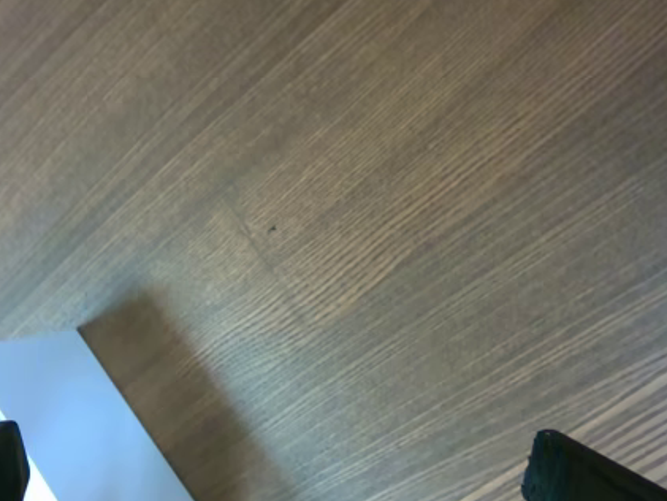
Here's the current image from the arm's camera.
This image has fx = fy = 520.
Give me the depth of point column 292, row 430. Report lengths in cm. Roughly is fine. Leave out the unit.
31
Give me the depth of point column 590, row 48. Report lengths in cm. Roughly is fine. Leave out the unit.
28
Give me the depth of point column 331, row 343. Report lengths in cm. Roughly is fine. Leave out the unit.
30
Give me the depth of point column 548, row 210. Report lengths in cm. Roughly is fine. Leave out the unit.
28
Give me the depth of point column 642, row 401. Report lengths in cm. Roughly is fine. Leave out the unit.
27
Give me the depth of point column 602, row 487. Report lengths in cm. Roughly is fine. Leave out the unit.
8
